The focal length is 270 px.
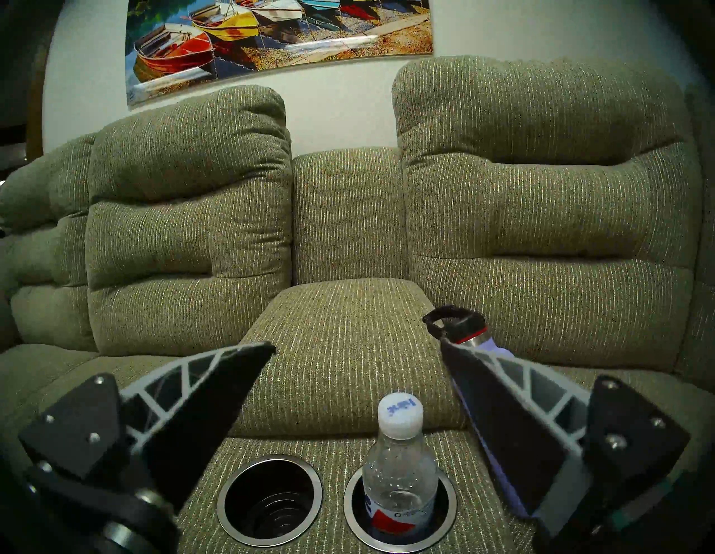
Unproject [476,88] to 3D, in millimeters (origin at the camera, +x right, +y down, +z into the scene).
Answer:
(252, -376, 503)

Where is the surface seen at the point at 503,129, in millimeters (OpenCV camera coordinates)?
(306, -289, 509)

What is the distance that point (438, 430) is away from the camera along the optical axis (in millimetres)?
308

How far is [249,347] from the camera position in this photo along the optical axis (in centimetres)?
9.8

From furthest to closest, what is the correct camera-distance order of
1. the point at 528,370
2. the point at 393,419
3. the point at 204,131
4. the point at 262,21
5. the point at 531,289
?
1. the point at 262,21
2. the point at 204,131
3. the point at 531,289
4. the point at 393,419
5. the point at 528,370

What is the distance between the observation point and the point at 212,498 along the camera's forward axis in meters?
0.236

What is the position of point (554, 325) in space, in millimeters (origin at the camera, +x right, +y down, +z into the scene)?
(380, 102, 471)

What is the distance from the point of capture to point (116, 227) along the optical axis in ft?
1.983

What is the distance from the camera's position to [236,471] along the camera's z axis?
271 mm

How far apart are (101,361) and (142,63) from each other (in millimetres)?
1107

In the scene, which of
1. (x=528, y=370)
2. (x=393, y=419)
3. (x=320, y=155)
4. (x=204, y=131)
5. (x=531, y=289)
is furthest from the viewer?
(x=320, y=155)

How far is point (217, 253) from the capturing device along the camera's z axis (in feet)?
1.960

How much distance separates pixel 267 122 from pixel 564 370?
843mm

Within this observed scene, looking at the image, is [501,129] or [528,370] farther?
[501,129]

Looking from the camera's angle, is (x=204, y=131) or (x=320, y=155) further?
(x=320, y=155)

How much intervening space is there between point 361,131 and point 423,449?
959mm

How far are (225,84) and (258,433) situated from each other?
110.8 cm

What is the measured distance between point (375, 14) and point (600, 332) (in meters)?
1.116

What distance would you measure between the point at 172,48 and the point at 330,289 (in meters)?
1.132

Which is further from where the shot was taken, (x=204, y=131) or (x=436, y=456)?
(x=204, y=131)

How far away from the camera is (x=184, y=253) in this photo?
60.4cm

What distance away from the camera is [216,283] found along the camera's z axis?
23.68 inches

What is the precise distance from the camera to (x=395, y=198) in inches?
27.10
